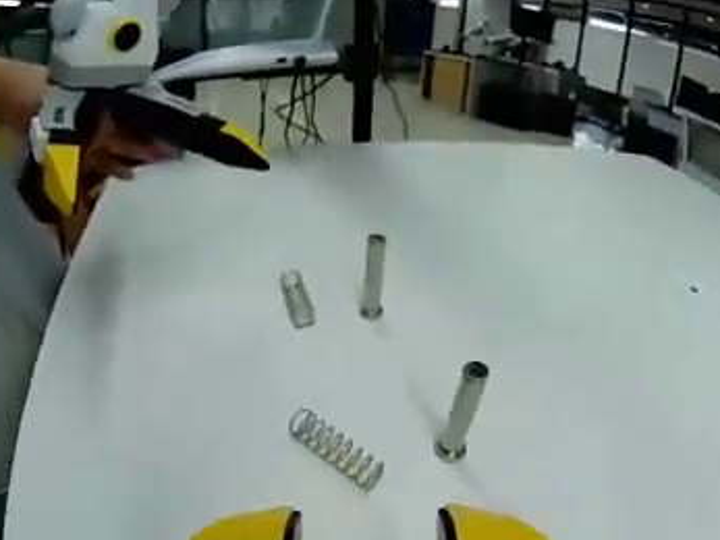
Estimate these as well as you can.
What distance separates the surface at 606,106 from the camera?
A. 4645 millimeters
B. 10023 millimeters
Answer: A.
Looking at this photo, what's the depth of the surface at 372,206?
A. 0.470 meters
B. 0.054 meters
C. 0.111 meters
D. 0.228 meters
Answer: A.
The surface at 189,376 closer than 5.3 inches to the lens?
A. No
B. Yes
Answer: A.
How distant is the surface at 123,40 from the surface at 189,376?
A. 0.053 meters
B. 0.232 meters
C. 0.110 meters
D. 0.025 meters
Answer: B.
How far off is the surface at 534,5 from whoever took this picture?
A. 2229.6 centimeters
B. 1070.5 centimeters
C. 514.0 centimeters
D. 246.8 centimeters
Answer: C.
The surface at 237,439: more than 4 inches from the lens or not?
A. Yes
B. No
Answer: A.
